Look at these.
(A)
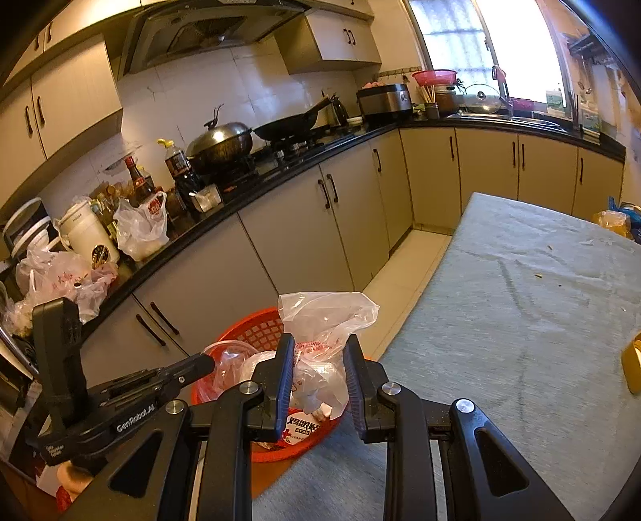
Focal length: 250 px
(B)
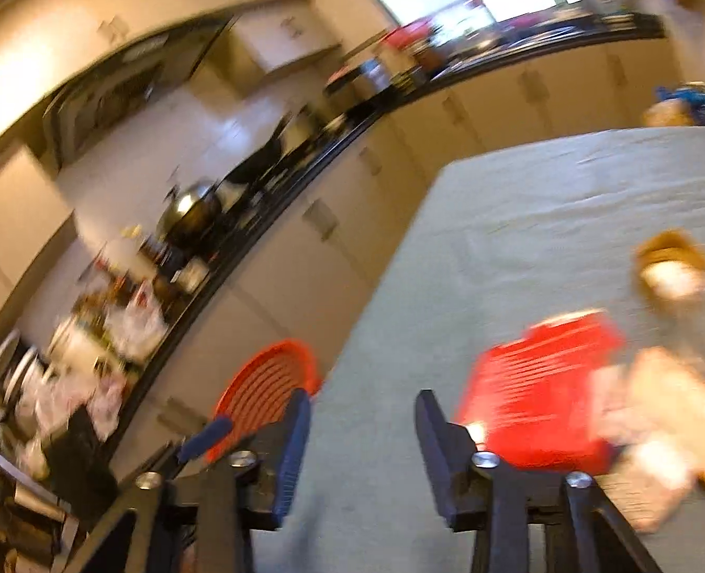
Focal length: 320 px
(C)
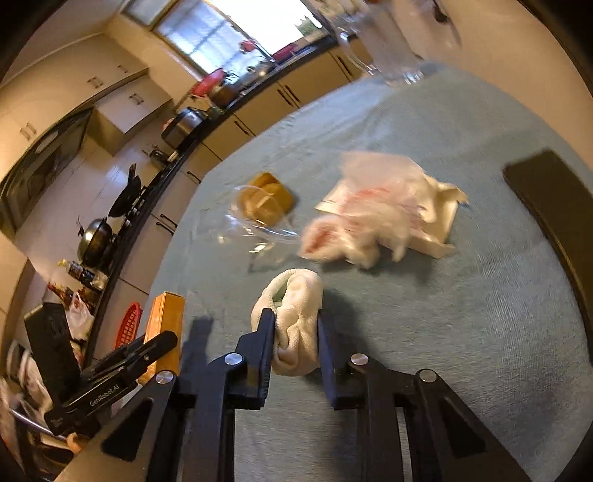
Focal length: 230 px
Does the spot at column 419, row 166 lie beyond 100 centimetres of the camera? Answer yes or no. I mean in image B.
Yes

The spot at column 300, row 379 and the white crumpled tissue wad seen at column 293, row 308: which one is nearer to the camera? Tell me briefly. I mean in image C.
I'd say the white crumpled tissue wad seen at column 293, row 308.

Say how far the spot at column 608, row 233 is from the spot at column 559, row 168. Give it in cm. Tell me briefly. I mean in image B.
16.8 centimetres

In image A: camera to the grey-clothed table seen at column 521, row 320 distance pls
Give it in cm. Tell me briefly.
That's 20.2 centimetres.

